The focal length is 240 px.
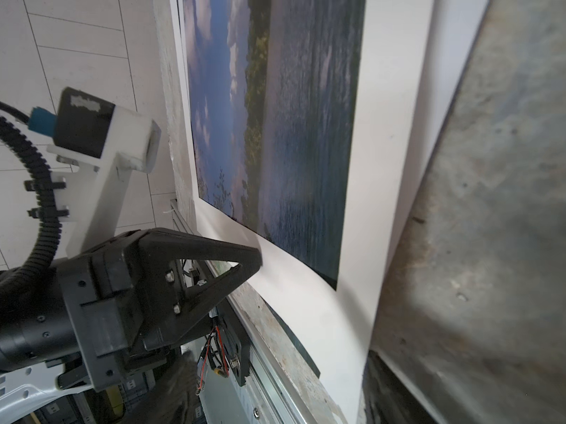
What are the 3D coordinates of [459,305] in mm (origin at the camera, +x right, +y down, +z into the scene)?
(54, 27, 72)

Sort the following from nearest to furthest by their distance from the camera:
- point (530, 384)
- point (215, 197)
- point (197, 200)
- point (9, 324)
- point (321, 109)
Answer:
point (530, 384)
point (321, 109)
point (9, 324)
point (215, 197)
point (197, 200)

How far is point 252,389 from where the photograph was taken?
240mm

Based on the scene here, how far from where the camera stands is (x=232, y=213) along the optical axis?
225 millimetres

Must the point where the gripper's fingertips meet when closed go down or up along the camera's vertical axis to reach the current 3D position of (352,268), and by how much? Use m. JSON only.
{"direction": "up", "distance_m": 0.033}

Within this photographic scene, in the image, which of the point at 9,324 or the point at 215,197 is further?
the point at 215,197

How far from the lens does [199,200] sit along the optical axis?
1.078 feet

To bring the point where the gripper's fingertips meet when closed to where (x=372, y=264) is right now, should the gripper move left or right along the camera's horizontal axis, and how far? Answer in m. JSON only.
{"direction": "right", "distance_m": 0.039}

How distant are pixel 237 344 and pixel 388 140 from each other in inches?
8.96

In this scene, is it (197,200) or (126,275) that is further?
(197,200)

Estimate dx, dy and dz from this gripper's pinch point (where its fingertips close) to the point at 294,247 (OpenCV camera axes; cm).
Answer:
(0.9, -3.6, 5.4)

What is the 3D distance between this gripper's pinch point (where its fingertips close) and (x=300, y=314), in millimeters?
60

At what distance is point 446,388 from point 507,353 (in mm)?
26

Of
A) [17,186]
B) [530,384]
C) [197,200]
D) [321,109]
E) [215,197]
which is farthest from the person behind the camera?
[17,186]

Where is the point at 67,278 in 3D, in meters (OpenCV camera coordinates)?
(-0.110, 0.031, 0.117)

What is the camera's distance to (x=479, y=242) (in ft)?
0.22

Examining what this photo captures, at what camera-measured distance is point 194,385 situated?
0.09 meters

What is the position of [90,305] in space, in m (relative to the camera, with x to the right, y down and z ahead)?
(-0.100, 0.046, 0.118)

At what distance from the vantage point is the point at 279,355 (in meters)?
0.19

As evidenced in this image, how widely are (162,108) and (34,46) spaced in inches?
7.37

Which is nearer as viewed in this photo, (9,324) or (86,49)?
(9,324)

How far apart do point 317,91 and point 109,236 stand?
153mm

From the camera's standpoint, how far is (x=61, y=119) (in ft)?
0.46

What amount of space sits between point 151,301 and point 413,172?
0.16 meters

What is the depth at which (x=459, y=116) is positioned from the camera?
0.221 ft

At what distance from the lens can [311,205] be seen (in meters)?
0.12
